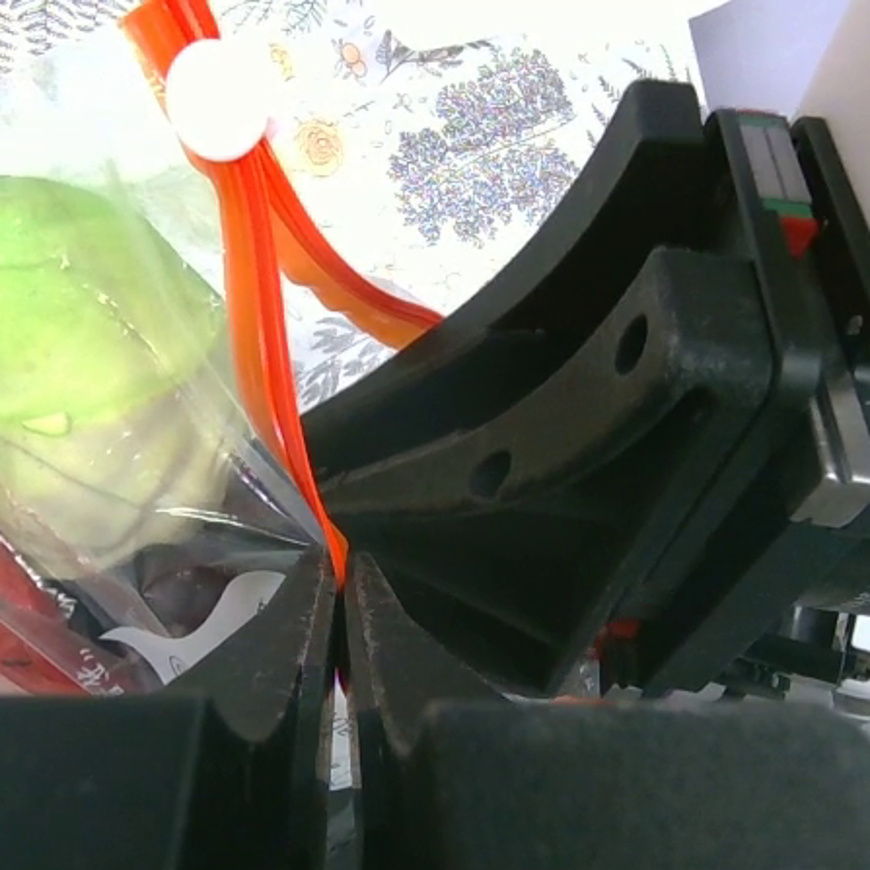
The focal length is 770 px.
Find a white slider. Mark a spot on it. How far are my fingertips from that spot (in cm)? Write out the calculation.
Where the fingertips would meet: at (339, 566), depth ≈ 14.9 cm
White slider: at (222, 90), depth ≈ 10.3 cm
Ahead = object depth - fingertip depth = 10.3 - 14.9 = -4.6 cm
Right of the fingertips ≈ -1.6 cm
Down from the fingertips ≈ -7.0 cm
Total distance = √(ahead² + right² + down²) = √((-4.6)² + (-1.6)² + (-7.0)²) = 8.5 cm
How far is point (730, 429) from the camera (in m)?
0.093
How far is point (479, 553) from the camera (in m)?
0.147
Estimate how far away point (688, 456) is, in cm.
9.7
